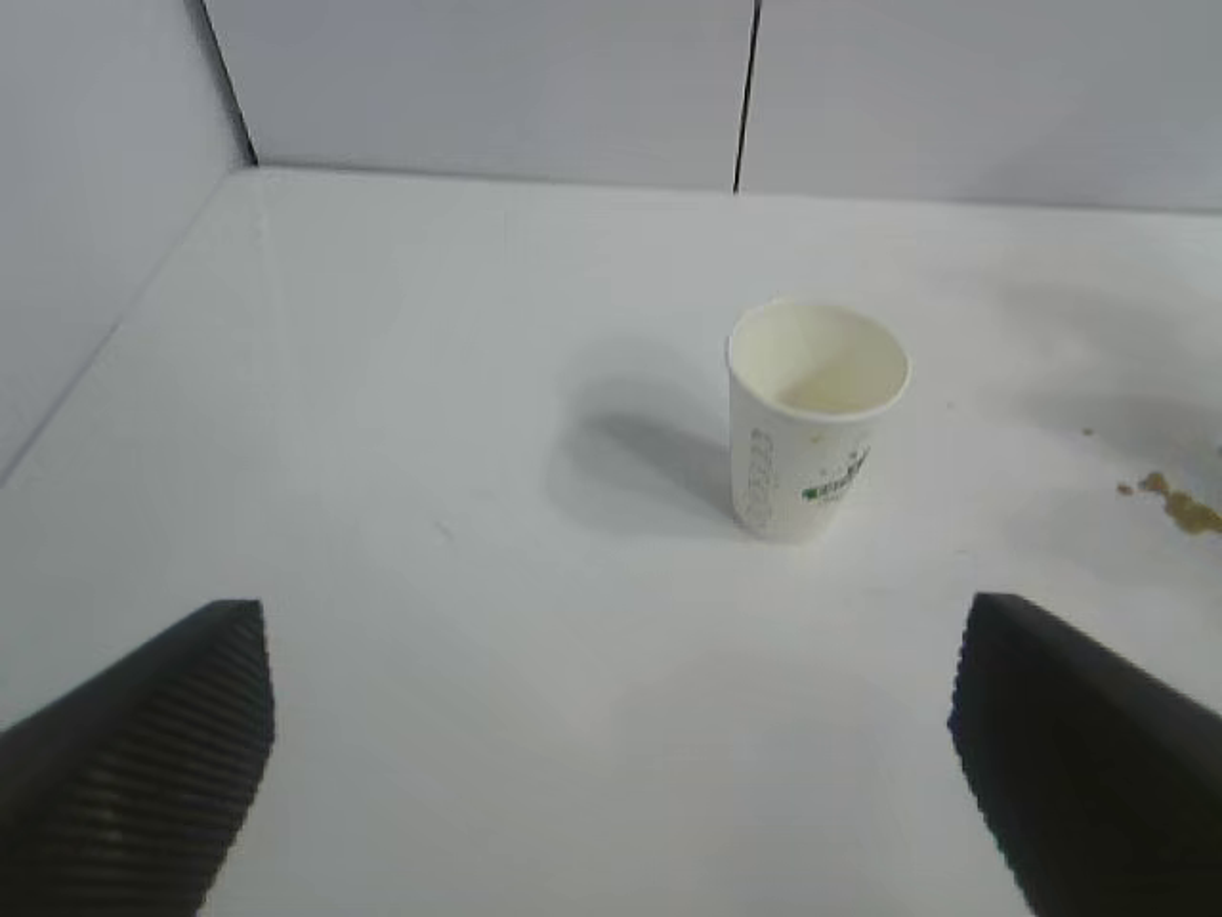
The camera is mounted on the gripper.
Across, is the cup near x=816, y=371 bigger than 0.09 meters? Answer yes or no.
no
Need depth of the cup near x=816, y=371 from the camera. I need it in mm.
507 millimeters
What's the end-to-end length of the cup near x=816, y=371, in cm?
12.1 centimeters
